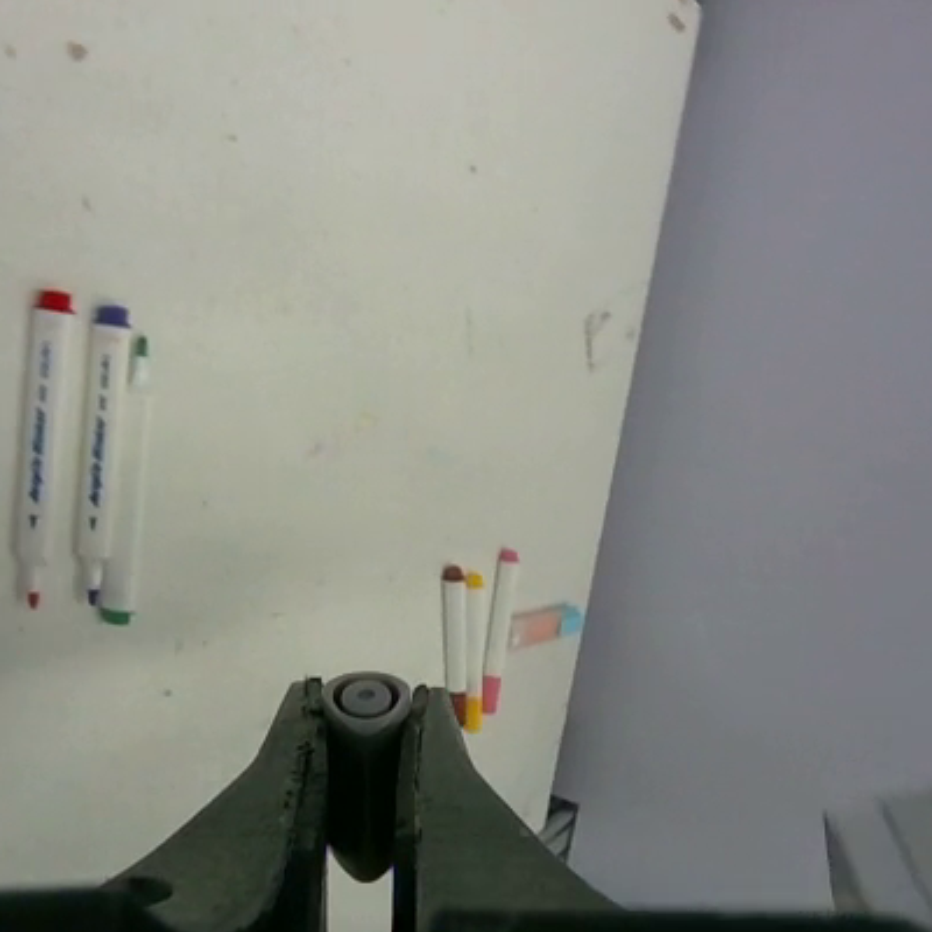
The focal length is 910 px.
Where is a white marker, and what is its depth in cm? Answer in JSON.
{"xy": [57, 306], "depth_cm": 30.4}
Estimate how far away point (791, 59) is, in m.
0.71
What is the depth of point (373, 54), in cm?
41.0
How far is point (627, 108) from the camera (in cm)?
63.2
